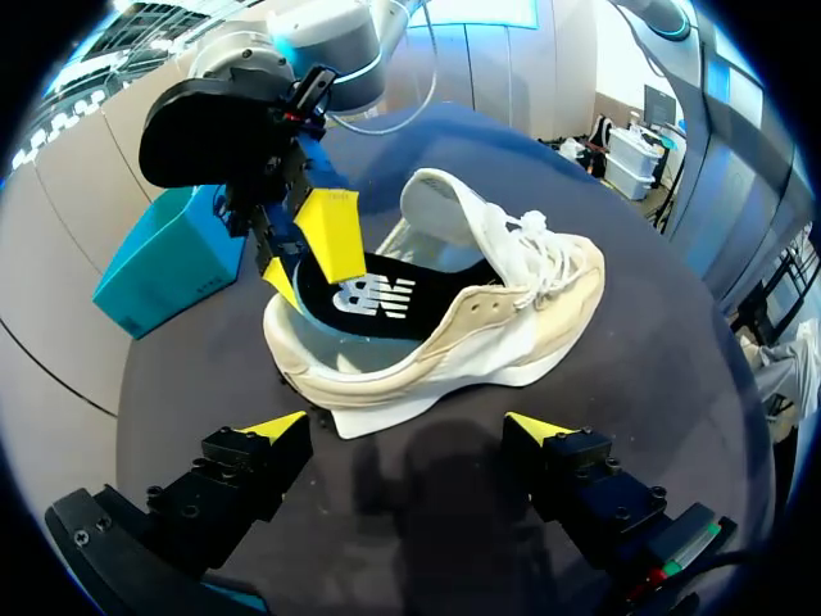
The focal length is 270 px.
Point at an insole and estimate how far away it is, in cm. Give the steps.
Position in the image: (400, 300)
Edges: (393, 338), (398, 261)
Apparent size = √((398 - 393)² + (338 - 261)²) = 77 px
Physical size ≈ 4.2 cm
Distance from the camera = focal length × physical size / apparent size = 270 × 4.2 / 77 = 14.7 cm
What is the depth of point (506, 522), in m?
0.147
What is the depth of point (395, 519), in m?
0.162
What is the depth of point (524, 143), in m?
0.469
